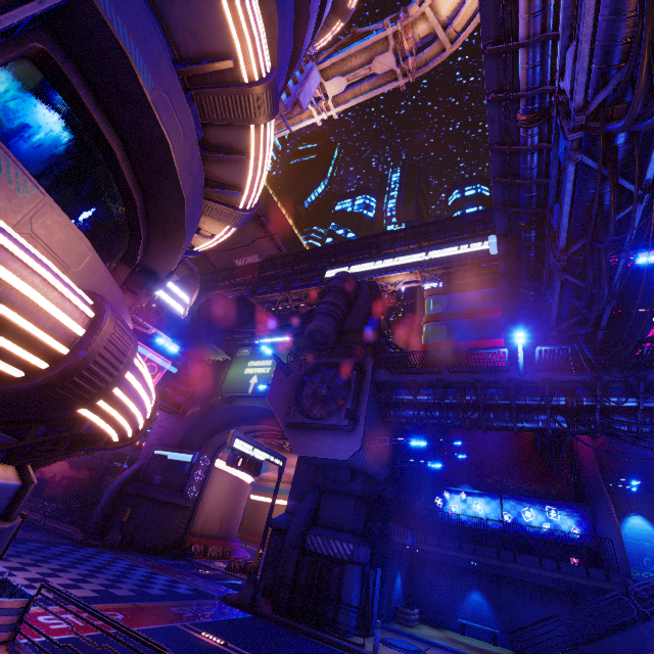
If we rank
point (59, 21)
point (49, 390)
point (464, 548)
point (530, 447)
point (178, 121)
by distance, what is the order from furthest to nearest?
point (530, 447) > point (464, 548) > point (178, 121) > point (59, 21) > point (49, 390)

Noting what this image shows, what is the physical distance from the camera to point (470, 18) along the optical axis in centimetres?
1481

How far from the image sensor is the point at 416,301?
6212 centimetres

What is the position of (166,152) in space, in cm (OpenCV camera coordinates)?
(-198, -214, 402)

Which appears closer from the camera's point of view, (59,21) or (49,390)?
(49,390)

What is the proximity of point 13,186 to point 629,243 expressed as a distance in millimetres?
12354

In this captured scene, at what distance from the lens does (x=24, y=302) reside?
200 centimetres

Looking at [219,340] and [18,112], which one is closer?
[18,112]

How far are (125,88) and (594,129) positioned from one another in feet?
37.8

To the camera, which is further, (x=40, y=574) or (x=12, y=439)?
(x=40, y=574)

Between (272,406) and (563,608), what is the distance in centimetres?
2195

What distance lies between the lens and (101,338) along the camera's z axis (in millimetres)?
2475

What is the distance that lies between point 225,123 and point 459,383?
1733cm

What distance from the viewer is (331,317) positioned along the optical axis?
90.5 ft

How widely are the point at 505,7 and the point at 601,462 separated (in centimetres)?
3997

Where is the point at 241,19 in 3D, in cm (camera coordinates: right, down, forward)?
(-110, -395, 421)

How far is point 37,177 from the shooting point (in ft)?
10.6

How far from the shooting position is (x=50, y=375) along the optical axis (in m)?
2.25

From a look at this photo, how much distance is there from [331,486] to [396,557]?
7880mm

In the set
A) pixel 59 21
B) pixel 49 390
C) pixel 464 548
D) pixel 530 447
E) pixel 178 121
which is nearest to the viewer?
pixel 49 390

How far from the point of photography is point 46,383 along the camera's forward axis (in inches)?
88.6

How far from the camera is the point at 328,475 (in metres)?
19.9

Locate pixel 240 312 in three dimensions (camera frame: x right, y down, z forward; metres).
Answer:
(-10.80, -1.85, 40.91)
